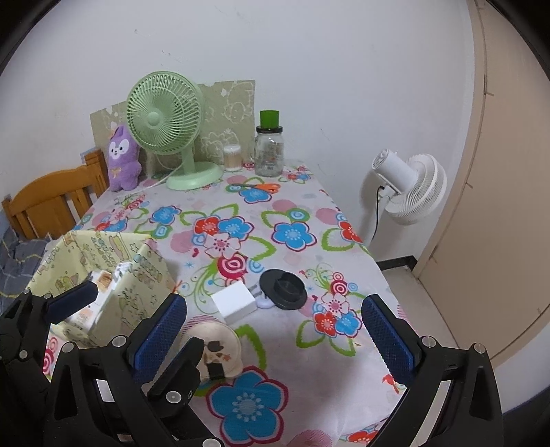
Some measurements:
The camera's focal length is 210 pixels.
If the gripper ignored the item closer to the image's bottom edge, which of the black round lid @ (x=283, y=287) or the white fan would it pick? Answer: the white fan
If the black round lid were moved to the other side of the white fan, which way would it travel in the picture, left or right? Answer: right
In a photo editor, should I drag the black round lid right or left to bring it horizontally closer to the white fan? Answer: right
